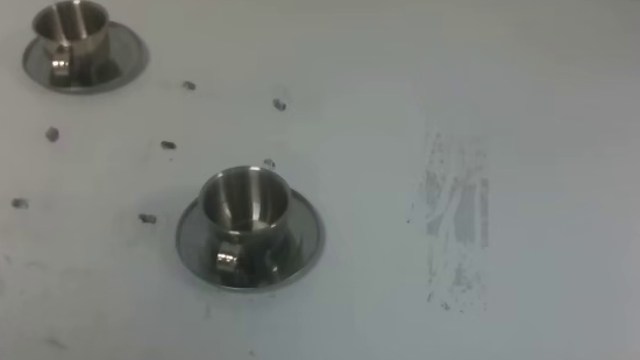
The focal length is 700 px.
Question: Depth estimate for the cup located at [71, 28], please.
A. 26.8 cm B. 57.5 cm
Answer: B.

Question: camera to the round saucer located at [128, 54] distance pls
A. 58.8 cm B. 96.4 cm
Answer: A.

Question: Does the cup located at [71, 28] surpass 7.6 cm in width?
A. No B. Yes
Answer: A.

